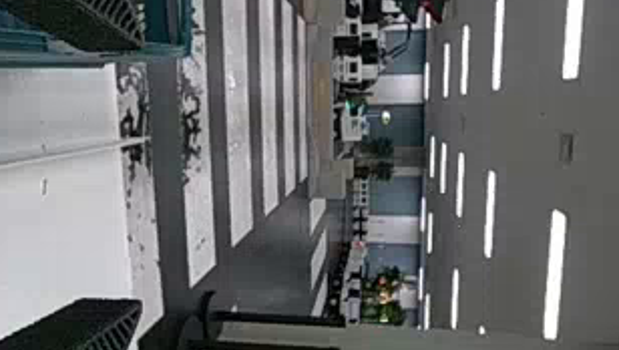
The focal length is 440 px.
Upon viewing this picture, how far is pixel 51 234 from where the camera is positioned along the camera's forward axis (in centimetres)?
45.9

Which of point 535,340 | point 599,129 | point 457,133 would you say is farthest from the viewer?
point 457,133

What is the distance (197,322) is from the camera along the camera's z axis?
2541 millimetres

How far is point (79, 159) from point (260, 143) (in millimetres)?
3508

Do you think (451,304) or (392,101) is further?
(392,101)

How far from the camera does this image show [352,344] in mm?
2833

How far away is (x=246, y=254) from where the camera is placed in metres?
3.637

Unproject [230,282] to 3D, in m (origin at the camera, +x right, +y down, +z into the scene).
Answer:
(-0.591, 0.801, 3.237)

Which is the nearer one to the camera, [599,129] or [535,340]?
[535,340]

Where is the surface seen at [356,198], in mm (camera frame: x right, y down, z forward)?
(1555, 765, 14468)

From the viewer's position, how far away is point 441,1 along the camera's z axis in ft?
19.495

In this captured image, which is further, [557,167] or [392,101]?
[392,101]

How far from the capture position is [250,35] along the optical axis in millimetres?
3616

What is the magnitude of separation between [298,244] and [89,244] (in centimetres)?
551.3

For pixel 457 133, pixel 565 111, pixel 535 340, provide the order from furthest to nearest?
1. pixel 457 133
2. pixel 565 111
3. pixel 535 340

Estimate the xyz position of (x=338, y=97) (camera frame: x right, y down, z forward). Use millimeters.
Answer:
(629, -1684, 9496)

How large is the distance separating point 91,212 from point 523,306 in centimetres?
518.2

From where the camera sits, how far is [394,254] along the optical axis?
14.443 metres

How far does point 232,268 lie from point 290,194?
2211 mm

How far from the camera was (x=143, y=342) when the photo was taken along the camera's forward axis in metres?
2.043

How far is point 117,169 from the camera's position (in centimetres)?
57.4

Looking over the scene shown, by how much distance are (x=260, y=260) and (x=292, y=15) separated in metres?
3.024

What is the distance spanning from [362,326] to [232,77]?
2.025 meters
